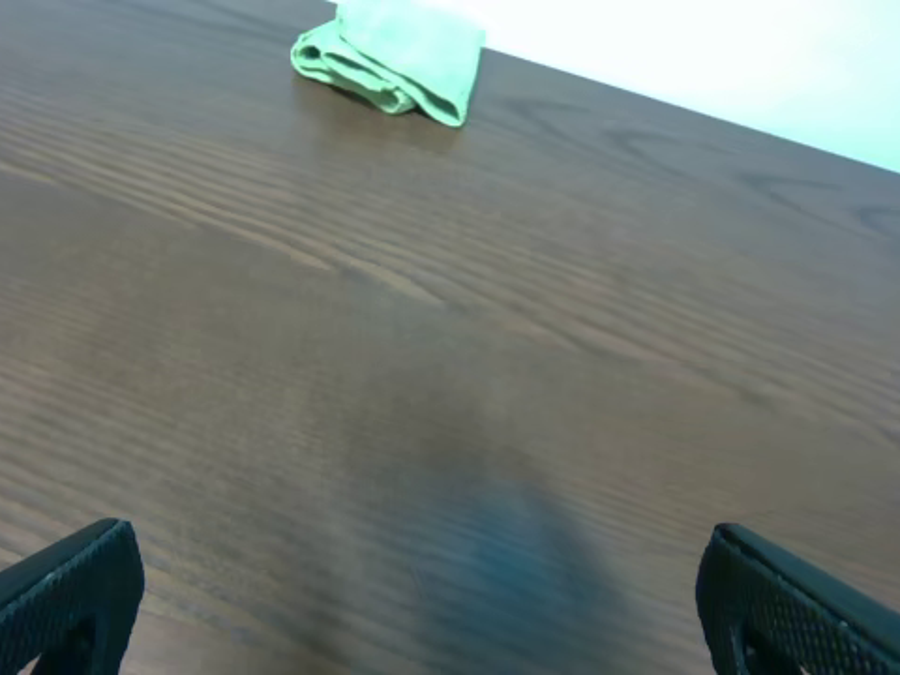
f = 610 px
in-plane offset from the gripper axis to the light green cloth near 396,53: left: 1.4 centimetres; up: 6.4 centimetres
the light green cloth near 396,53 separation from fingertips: 41.4 centimetres
